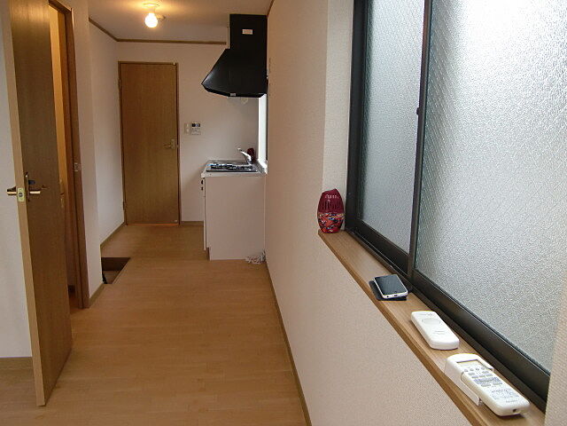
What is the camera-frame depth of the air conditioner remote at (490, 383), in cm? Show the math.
Edges: (451, 355), (515, 415)
Physical size parallel to the image plane ≈ 14.2 cm
Size in the image = √((515 - 451)² + (415 - 355)²) = 88 px
Focal length ≈ 460 px
Depth = focal length × physical size / size in the image = 460 × 14.2 / 88 = 74.2 cm
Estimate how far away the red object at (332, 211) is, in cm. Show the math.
Edges: (331, 189), (331, 233)
Physical size parallel to the image plane ≈ 16.9 cm
Size in the image = 233 - 189 = 44 px
Depth = focal length × physical size / size in the image = 460 × 16.9 / 44 = 176.7 cm
